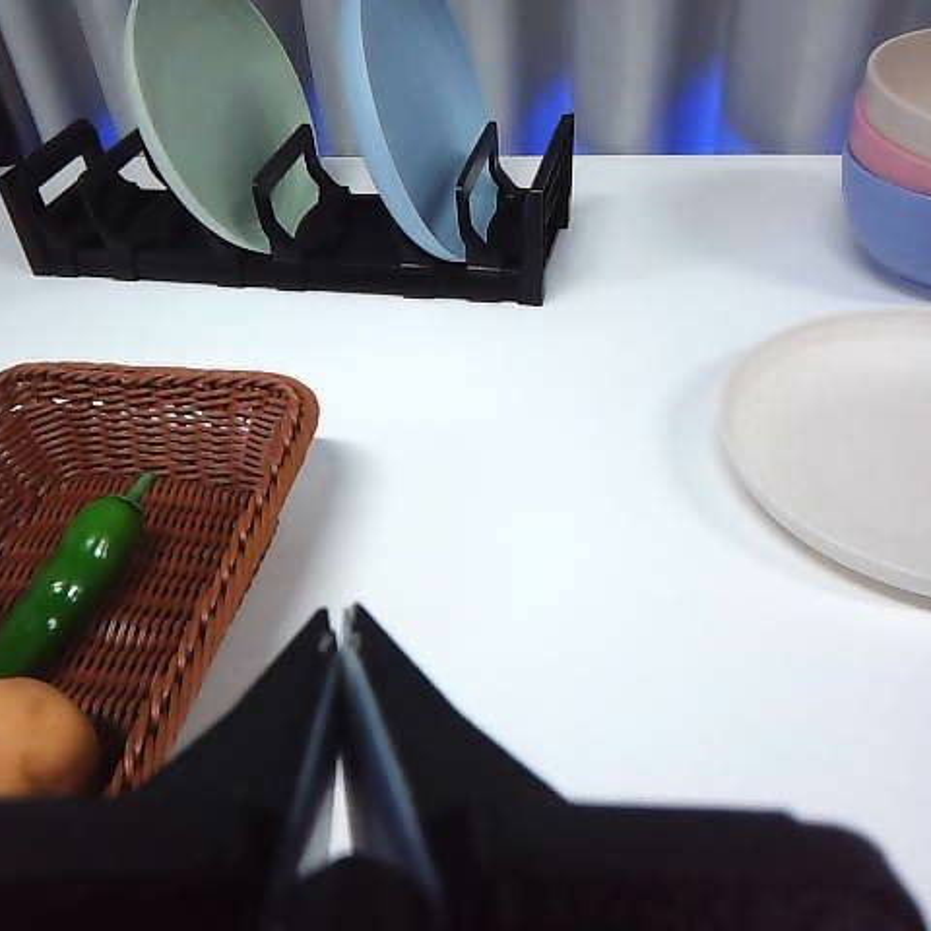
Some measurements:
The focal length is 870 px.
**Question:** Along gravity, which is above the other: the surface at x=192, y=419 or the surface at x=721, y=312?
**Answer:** surface at x=192, y=419

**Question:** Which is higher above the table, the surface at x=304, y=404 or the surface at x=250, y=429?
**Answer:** surface at x=304, y=404

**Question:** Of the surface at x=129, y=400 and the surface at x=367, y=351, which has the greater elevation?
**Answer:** surface at x=129, y=400

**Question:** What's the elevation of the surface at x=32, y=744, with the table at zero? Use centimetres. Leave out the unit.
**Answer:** 6.7

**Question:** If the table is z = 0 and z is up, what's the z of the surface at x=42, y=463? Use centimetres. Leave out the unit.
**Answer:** 2.3

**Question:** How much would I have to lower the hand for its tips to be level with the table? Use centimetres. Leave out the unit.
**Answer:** 21.6

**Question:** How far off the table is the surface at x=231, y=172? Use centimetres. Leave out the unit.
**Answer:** 6.9

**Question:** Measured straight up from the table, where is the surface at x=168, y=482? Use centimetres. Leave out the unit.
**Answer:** 1.6

